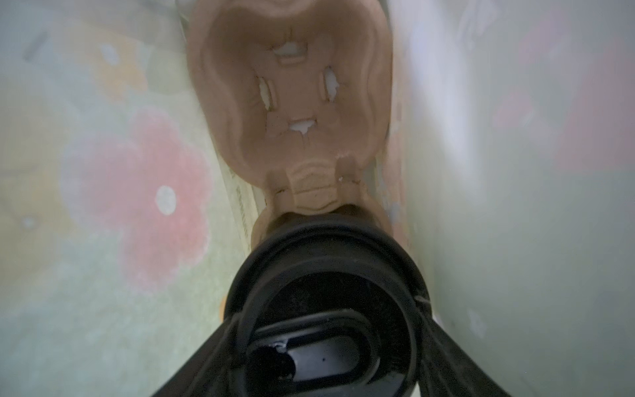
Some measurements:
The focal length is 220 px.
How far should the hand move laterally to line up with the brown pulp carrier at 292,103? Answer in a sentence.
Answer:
It's 2cm left.
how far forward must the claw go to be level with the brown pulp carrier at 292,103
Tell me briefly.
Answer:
10cm.
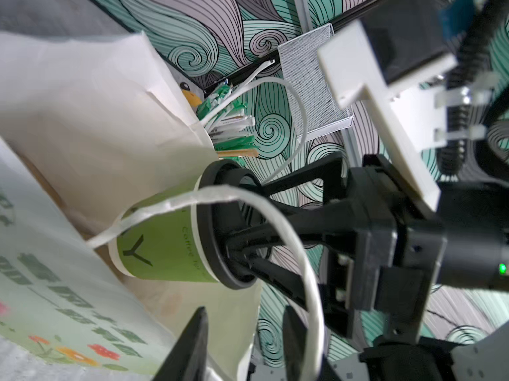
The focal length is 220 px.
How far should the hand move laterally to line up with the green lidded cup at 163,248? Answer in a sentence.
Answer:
It's 6cm left.
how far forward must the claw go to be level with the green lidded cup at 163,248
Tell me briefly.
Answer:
6cm.
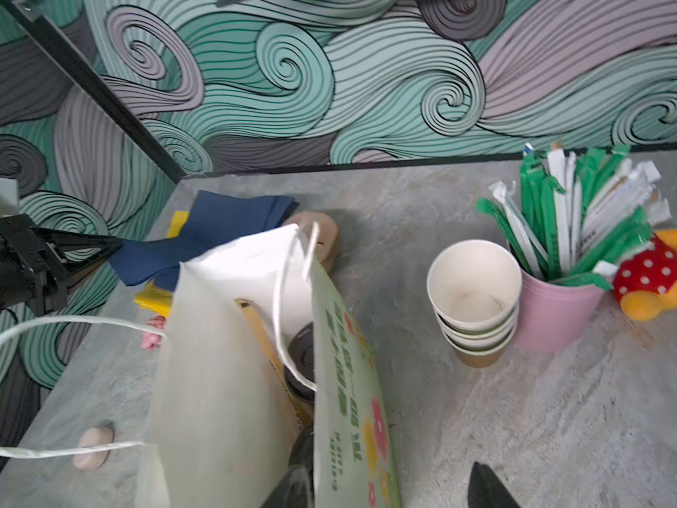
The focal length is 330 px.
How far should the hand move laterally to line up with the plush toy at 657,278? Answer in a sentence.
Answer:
It's 32cm right.
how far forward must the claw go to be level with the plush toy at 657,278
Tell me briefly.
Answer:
29cm.
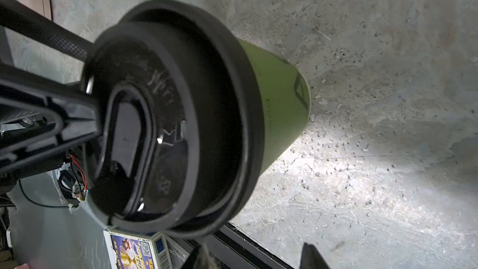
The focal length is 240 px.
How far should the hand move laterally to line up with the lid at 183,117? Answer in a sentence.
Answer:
It's 2cm left.
